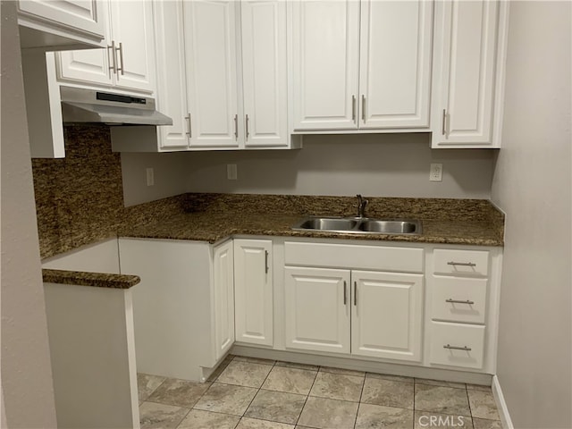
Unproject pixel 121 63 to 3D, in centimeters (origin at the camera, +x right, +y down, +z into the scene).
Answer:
(-78, -72, 219)

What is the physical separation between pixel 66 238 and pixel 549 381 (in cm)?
217

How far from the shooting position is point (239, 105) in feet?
9.52

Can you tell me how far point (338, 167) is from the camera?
317cm

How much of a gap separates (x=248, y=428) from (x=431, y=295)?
1198mm

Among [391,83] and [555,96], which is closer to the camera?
[555,96]

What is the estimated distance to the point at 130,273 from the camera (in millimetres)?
2674

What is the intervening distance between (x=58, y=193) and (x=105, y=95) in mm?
567

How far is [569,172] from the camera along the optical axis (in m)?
1.43

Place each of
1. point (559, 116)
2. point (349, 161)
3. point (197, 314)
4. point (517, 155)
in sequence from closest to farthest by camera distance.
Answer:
point (559, 116) → point (517, 155) → point (197, 314) → point (349, 161)

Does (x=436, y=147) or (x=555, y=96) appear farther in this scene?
(x=436, y=147)

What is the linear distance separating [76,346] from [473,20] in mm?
2500

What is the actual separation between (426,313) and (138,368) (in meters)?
1.75

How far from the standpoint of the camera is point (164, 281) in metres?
2.65

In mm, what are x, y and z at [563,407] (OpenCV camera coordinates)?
(855, 593, 1415)

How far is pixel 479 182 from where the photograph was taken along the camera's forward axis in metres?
2.93

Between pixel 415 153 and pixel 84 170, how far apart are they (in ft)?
6.58

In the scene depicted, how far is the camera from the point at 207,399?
2506 mm

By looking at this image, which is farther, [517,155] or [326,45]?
[326,45]

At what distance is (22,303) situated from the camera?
0.62m

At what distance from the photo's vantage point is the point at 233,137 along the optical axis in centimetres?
291

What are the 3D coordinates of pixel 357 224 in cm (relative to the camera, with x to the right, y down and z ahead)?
(48, 7, 307)

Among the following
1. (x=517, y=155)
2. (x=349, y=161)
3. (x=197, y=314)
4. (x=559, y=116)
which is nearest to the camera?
(x=559, y=116)
